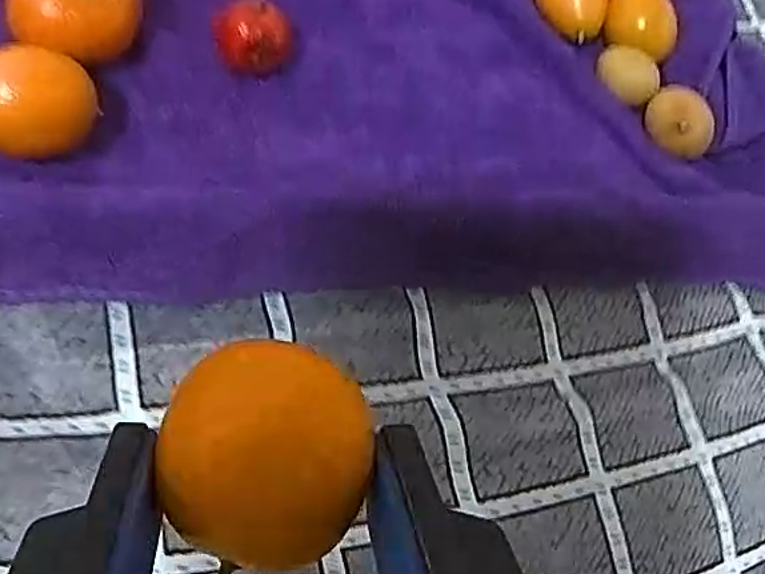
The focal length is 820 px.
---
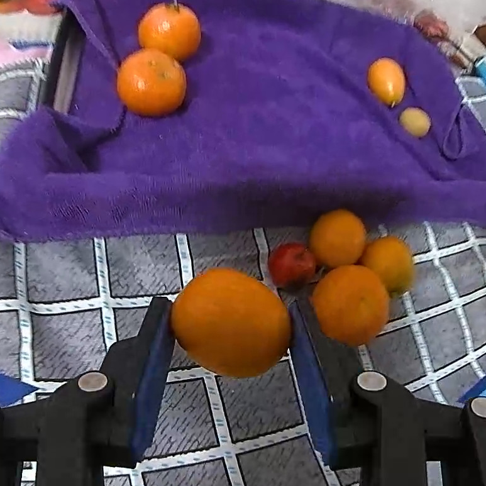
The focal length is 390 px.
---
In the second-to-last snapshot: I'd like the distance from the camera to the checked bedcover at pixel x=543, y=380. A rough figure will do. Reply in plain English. The depth of the checked bedcover at pixel x=543, y=380 is 0.23 metres.
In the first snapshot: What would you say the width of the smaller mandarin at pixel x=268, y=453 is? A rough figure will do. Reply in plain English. To fit around the smaller mandarin at pixel x=268, y=453, the fingers should spread 0.03 metres.
